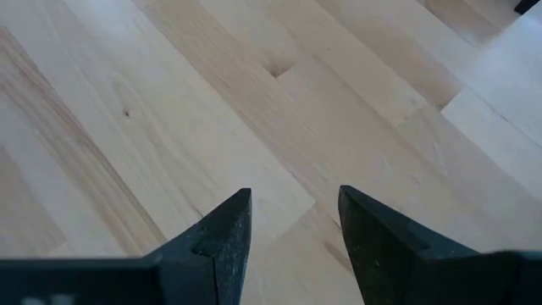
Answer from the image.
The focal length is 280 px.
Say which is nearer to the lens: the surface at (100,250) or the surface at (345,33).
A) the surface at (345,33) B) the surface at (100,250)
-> B
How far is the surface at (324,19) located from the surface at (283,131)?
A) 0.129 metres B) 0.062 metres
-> A
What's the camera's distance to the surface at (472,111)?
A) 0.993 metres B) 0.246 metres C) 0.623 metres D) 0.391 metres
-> B
